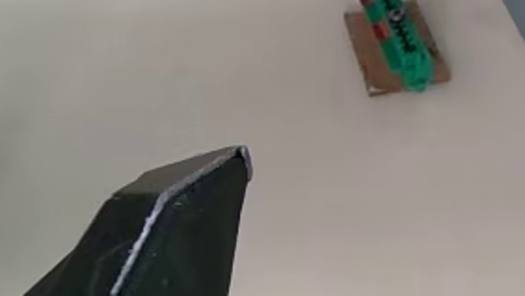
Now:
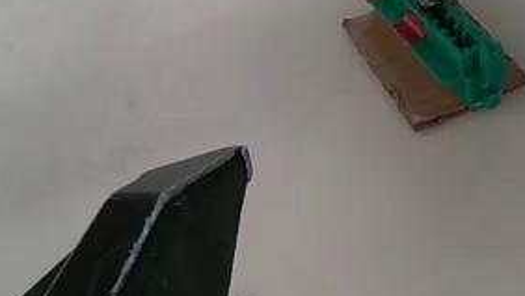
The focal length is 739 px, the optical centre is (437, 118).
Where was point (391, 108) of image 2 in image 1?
[357, 80]
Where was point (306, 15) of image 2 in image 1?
[319, 2]
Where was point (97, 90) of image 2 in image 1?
[170, 23]
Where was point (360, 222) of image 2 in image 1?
[316, 146]
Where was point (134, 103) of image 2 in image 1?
[193, 37]
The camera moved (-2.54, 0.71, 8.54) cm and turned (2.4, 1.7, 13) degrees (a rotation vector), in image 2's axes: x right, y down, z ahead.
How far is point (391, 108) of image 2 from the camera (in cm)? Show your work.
In image 1: (357, 80)
Lens distortion: small
With the camera's turn undone = (357, 80) rotated by (-2.4, -1.7, -13) degrees = (332, 132)
Shift in x = 332 - 391 = -59 px
Pixels from centre = 332 - 437 = -105 px
Depth = (focal length * move right - pixels from centre * move ahead) / shift = (739 * (-2.54) - (-105) * 8.54) / (-59) = (-1877.06 - (-896.7)) / (-59) = -980.36 / (-59) = 16.6 cm
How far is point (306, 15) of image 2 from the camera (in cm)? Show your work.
In image 1: (319, 2)
Lens distortion: small
With the camera's turn undone = (319, 2) rotated by (-2.4, -1.7, -13) degrees = (278, 65)
Shift in y = 65 - 15 = 50 px
Pixels from centre = 65 - 118 = -53 px
Depth = (focal length * move down - pixels from centre * move ahead) / shift = (739 * 0.71 - (-53) * 8.54) / 50 = (524.69 - (-452.62)) / 50 = 977.31 / 50 = 19.5 cm
